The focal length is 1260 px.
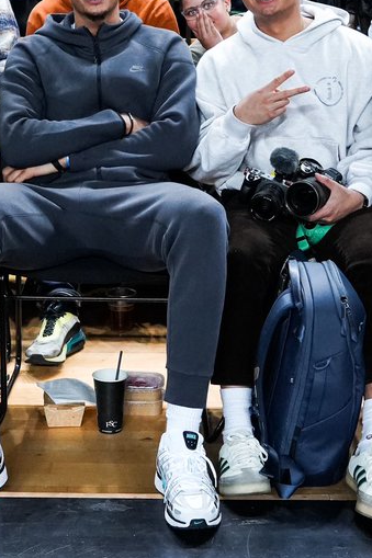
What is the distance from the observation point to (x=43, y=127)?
331 cm

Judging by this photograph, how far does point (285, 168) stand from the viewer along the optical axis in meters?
3.25

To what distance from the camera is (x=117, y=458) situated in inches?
129

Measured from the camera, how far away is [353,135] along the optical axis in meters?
3.44

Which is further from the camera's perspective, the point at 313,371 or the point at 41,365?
the point at 41,365

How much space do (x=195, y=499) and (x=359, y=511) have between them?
38 centimetres

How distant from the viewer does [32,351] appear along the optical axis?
3.89 metres

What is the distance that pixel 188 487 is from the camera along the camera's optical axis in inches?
114

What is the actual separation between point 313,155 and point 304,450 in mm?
835

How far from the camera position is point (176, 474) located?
2.94 meters

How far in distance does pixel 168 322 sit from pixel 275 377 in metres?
0.30

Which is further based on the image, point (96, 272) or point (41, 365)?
point (41, 365)

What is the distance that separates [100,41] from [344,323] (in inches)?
43.1

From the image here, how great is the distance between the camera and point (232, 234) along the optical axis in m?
3.21

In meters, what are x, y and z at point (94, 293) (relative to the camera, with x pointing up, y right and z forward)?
(-0.05, -0.32, 4.42)

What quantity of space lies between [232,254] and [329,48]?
2.30 feet

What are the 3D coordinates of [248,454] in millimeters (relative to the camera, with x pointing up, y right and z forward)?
(-418, 150, 3061)

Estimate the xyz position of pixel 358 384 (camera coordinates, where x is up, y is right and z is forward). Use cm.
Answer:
(-25, 41, 302)

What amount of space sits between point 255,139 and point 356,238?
0.44m

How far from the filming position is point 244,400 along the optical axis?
3151 millimetres

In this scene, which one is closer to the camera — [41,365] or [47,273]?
[47,273]
